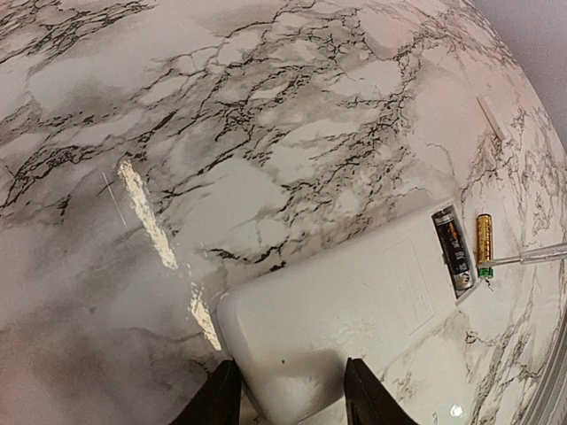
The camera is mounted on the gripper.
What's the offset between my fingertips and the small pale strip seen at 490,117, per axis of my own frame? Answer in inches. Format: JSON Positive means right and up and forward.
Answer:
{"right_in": 7.5, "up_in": 3.2, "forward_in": 7.4}
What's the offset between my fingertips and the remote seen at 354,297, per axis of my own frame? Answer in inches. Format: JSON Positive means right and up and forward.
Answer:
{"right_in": 0.9, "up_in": 0.7, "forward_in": 0.8}
